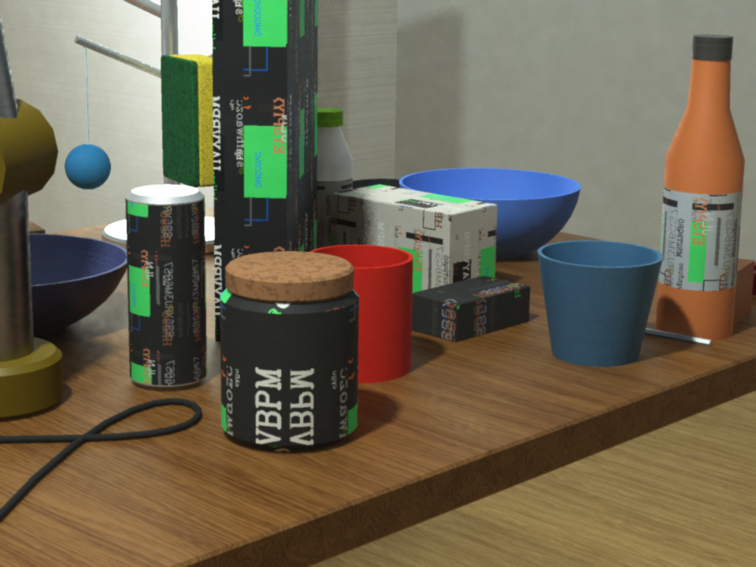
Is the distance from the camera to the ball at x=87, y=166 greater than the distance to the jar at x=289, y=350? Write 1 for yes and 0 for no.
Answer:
1
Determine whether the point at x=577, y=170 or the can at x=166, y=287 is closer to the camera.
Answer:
can at x=166, y=287
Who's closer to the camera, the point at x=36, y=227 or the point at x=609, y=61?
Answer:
point at x=36, y=227
